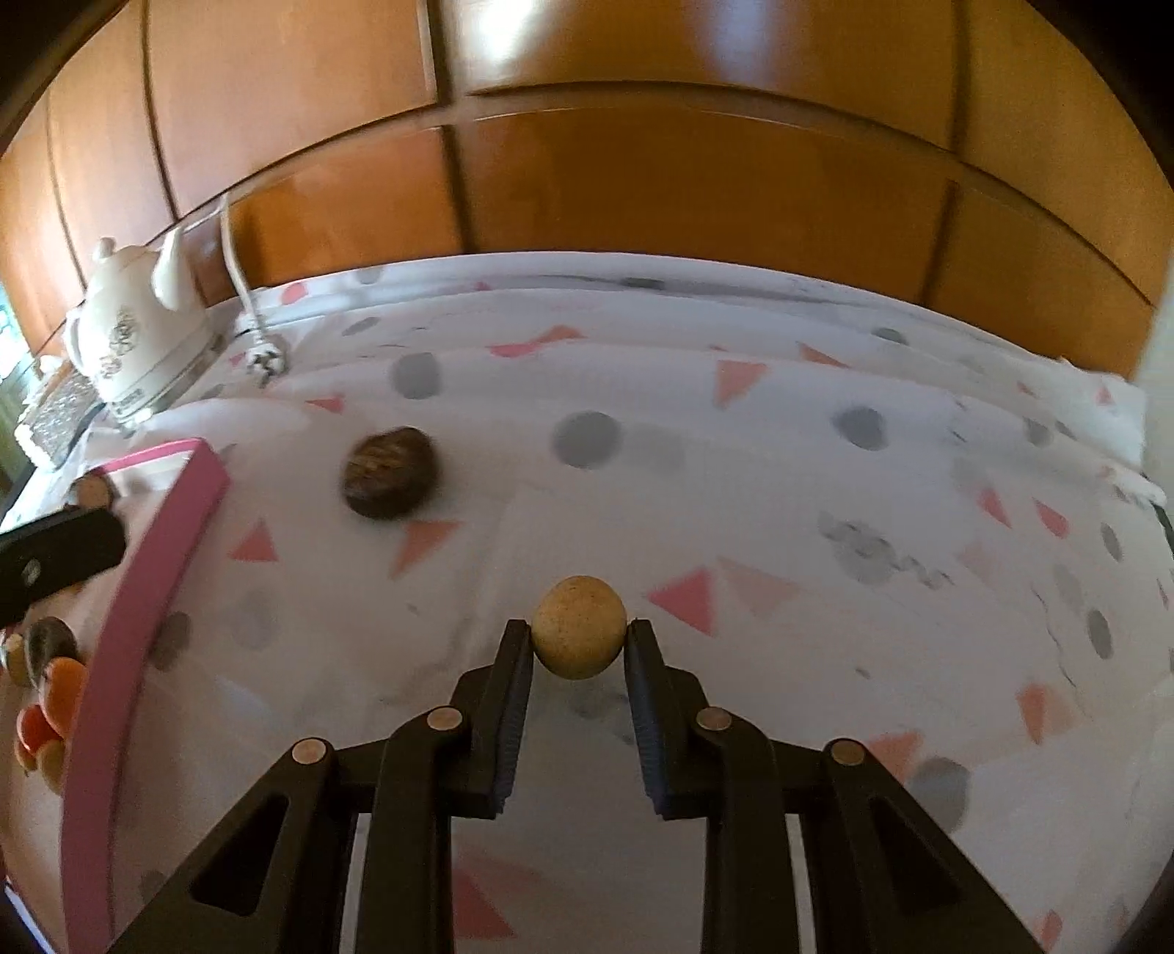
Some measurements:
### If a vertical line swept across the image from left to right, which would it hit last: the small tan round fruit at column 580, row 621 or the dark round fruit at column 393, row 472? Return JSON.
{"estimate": "the small tan round fruit"}

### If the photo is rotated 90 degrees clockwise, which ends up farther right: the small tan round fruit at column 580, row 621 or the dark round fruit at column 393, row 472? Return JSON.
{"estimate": "the dark round fruit"}

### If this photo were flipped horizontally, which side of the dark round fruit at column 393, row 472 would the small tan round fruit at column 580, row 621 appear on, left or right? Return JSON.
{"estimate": "left"}

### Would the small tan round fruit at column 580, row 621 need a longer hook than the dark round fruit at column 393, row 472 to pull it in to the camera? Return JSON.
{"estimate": "no"}

